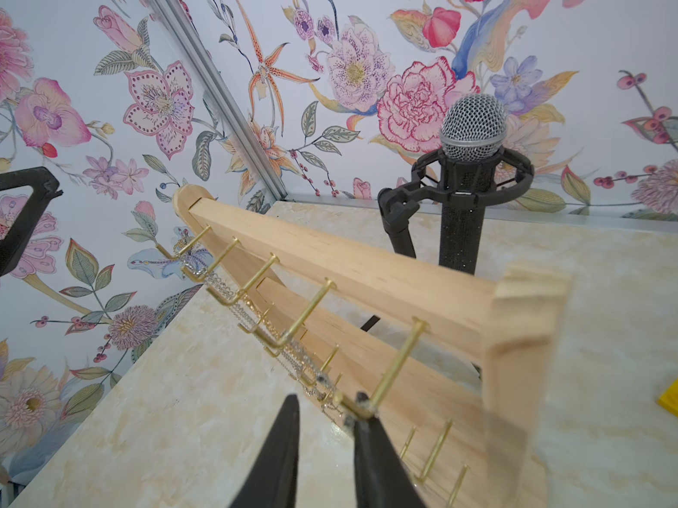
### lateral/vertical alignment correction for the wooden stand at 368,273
14 mm right, 37 mm up

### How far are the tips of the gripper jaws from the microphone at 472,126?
222 mm

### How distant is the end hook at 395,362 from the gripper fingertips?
30 mm

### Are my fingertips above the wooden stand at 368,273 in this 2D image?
no

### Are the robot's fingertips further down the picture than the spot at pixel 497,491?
no

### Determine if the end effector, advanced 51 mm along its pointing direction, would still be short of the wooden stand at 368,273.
no

